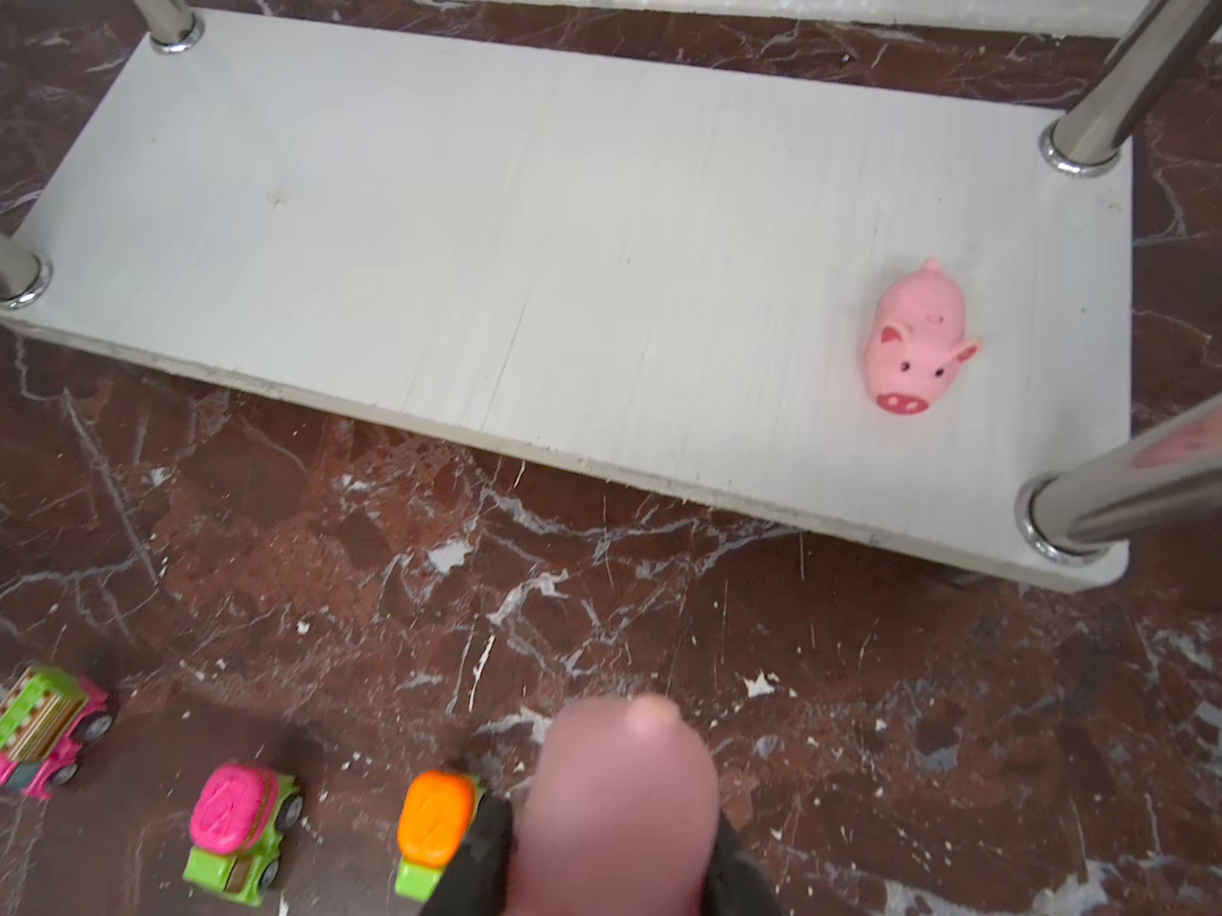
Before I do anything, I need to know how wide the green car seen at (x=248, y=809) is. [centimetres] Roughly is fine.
4 centimetres
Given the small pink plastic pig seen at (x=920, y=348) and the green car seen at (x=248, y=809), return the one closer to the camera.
the small pink plastic pig
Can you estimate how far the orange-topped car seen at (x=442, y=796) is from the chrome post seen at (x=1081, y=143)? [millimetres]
356 millimetres
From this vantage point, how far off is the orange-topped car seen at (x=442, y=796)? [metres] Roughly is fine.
0.22 metres
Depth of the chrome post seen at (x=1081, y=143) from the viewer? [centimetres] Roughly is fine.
23 centimetres
